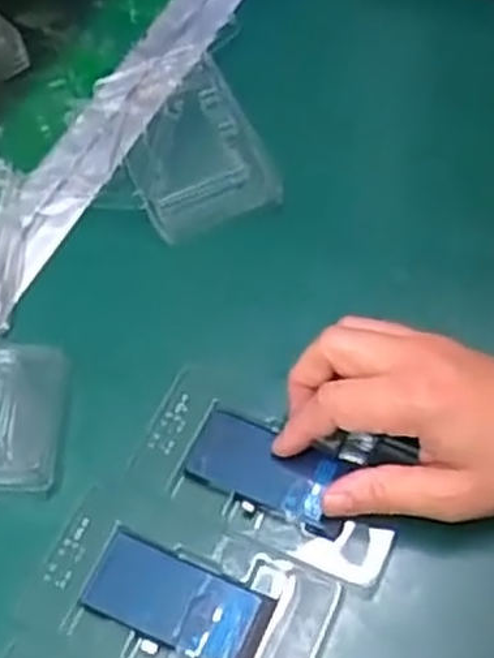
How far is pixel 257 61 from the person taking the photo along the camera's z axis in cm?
56.8

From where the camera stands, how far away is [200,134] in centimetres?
54.9

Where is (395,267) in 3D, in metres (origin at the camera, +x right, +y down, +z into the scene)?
(0.085, -0.035, 0.522)

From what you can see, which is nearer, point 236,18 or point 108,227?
point 108,227

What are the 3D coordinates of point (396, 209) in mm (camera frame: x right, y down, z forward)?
(87, -70, 533)

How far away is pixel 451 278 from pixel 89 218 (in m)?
0.207

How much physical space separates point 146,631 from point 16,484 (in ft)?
0.298

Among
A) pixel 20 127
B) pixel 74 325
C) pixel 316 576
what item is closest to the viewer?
pixel 316 576

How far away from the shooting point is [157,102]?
56.1 centimetres

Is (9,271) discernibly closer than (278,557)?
No

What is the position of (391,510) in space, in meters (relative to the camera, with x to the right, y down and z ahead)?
(0.064, 0.080, 0.401)

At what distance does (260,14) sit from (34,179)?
0.179 m

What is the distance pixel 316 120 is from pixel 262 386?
0.588ft

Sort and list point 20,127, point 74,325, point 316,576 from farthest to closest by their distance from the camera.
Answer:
1. point 20,127
2. point 74,325
3. point 316,576

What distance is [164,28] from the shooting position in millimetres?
593

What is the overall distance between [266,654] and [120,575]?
72mm

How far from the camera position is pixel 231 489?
0.427 m

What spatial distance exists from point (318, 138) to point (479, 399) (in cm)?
22.0

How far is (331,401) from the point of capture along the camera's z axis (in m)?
0.399

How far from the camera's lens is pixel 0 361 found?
1.519ft

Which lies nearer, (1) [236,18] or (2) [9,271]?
(2) [9,271]

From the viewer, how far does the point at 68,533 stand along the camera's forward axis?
41.5cm

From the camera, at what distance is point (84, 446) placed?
1.444ft
